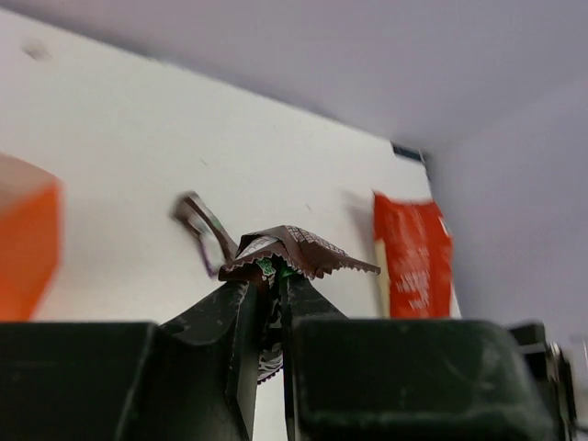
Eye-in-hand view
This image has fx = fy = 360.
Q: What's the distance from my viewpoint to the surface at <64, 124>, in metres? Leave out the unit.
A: 0.481
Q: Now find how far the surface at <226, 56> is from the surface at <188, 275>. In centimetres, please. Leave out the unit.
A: 36.8
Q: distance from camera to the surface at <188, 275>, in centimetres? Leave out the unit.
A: 50.6
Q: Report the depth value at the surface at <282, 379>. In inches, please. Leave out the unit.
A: 20.8
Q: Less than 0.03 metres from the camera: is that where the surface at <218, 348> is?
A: No.
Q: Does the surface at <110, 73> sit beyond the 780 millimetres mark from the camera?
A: No.
